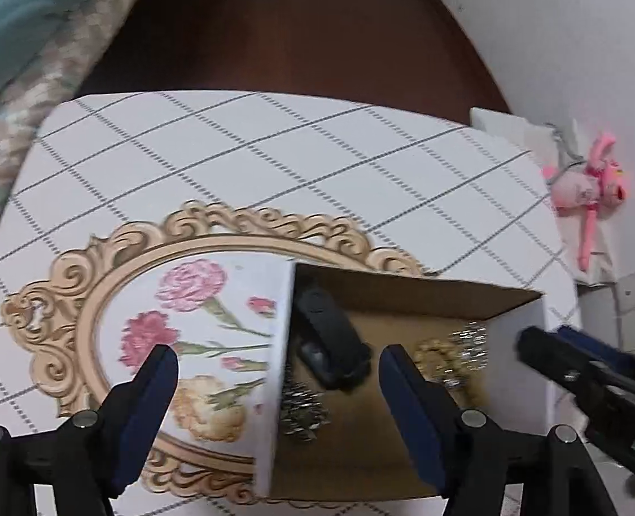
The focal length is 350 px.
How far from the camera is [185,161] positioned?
26.1cm

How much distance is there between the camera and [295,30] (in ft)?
3.467

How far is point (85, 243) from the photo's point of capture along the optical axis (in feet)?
0.719

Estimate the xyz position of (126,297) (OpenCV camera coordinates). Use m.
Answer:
(-0.132, 0.028, 0.213)

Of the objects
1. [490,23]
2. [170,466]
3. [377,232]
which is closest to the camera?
[170,466]

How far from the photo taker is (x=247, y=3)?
3.597ft

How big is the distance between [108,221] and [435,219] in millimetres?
268

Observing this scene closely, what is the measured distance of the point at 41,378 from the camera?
176 millimetres

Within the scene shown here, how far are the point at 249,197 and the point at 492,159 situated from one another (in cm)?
26.5

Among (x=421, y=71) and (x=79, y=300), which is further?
(x=421, y=71)

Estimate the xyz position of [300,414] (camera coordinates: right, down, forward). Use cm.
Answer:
(-0.9, 10.0, 20.6)

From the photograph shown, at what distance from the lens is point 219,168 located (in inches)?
10.40

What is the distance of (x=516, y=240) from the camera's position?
0.298 metres

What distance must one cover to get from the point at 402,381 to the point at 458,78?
53.53 inches

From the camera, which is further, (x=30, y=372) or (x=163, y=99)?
(x=163, y=99)

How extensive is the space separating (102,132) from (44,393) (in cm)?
23.1

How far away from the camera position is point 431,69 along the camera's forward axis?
3.638ft

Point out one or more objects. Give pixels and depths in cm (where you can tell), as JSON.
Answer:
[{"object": "black wristband", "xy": [333, 340], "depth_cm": 18.0}, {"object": "white checked cloth", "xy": [273, 155], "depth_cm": 27.8}, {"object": "open cardboard box", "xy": [391, 461], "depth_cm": 20.6}, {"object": "ornate gold-framed floral mat", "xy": [137, 326], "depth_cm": 20.7}, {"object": "gold bead necklace", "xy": [437, 357]}]
